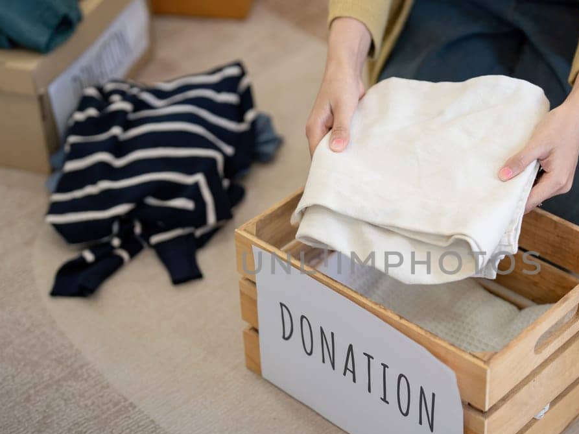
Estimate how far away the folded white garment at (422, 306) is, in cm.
113.0
